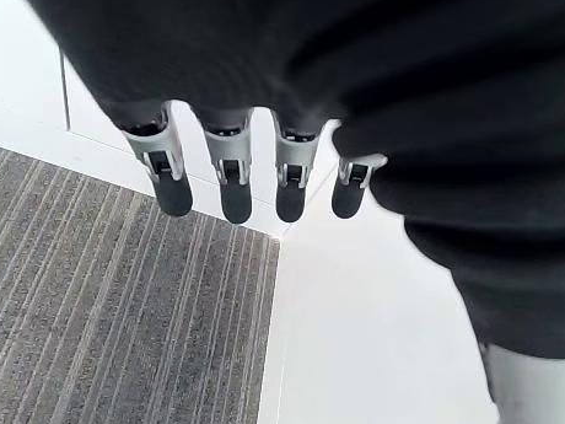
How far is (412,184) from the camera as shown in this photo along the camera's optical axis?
71 millimetres

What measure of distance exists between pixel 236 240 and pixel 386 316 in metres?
0.452

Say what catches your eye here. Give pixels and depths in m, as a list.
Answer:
- floor [71,350]: 0.579 m

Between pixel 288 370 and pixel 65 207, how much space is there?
46.9 centimetres

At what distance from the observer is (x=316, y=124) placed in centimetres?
9.6

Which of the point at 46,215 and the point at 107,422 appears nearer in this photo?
the point at 107,422

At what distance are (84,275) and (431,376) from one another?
57.1 centimetres

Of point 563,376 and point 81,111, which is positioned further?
point 81,111

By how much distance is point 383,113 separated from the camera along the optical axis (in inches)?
2.53

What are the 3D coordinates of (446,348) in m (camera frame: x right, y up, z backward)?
(0.127, -0.105, -0.267)

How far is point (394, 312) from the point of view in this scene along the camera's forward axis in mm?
355

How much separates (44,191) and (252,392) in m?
0.492

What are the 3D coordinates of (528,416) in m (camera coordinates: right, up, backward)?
(0.052, -0.043, -0.069)

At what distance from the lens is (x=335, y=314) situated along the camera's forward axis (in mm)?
493

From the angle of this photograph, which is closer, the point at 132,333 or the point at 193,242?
the point at 132,333

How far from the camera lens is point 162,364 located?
1.992 feet

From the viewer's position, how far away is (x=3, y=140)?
69.0cm

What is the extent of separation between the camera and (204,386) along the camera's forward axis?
60.8 cm
